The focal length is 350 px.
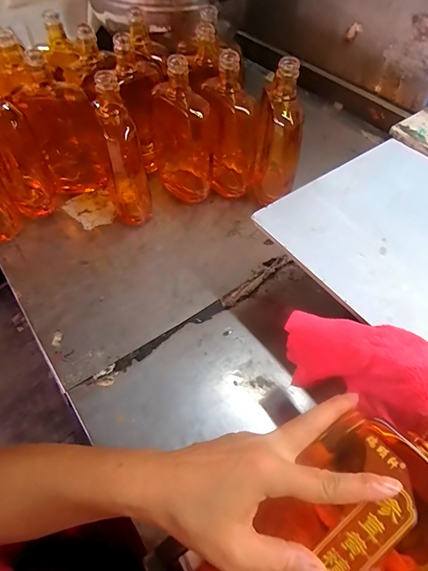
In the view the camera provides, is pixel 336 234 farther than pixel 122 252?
No

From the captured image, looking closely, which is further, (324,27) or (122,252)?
(324,27)

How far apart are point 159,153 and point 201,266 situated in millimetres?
216

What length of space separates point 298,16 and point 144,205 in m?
0.520

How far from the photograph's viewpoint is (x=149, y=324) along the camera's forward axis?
0.434 metres

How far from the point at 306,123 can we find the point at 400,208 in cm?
37.0

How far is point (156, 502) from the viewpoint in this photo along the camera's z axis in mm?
217

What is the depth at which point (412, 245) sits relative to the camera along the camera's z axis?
35.2 cm

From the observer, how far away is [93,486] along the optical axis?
0.233 metres

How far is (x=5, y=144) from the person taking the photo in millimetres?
449

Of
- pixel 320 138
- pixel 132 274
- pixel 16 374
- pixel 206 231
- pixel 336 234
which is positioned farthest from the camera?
pixel 16 374

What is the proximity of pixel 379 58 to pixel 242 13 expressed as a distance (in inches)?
10.31

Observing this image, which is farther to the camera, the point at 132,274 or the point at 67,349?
the point at 132,274

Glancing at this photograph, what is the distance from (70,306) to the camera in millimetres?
447

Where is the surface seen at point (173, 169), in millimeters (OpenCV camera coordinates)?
(-64, -185, 558)

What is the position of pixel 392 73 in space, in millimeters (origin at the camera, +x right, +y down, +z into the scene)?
(321, -384, 634)

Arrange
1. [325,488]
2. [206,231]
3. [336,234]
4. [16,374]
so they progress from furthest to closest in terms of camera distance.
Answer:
[16,374], [206,231], [336,234], [325,488]

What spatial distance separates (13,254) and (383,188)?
0.485m

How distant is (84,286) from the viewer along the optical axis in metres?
0.463

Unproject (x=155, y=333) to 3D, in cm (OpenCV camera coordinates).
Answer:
(-7.2, 5.9, 43.0)

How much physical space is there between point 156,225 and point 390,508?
0.437 m

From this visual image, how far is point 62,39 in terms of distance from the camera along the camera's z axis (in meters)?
0.510

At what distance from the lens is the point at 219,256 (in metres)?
0.502
